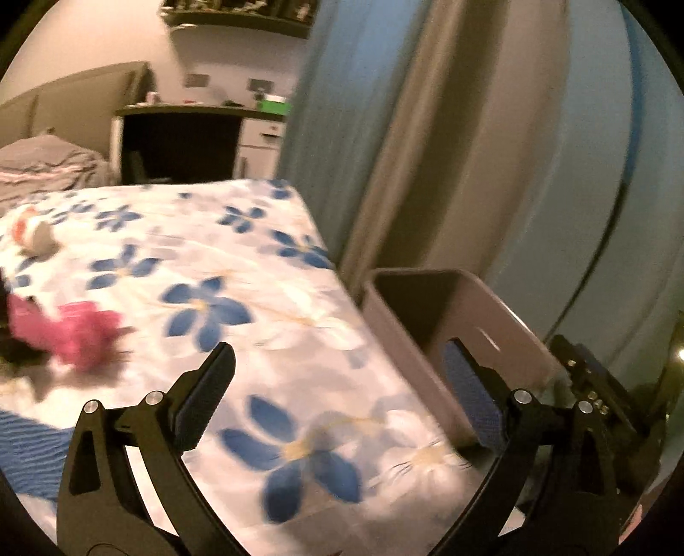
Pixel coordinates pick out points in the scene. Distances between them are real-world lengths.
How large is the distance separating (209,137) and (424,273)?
52.35 inches

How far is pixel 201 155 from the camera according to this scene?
1.182 meters

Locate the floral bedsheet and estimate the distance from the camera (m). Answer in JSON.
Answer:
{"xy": [255, 300], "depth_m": 0.272}

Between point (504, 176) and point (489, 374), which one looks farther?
point (504, 176)

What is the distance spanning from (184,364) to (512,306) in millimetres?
426

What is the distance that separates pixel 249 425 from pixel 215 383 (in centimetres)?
10.3

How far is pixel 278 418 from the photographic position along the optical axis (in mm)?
172

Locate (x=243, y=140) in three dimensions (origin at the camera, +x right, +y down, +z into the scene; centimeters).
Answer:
(-48.1, -66.2, 112.1)

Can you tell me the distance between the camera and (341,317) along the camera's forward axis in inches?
11.11

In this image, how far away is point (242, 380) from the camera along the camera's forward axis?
0.623ft

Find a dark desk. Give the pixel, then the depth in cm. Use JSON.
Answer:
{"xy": [180, 145], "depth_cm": 113.6}

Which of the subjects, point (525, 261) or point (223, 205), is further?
point (223, 205)

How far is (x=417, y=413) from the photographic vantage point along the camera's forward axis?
19.7cm

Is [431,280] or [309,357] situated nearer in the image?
[309,357]

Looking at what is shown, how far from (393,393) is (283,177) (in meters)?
1.094

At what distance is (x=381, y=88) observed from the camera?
44.3 cm

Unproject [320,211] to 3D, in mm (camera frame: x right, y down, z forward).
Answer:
(-54, -169, 711)

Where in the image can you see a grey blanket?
(42,164)

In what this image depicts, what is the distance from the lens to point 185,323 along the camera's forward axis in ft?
0.707

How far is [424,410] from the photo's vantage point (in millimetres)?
199
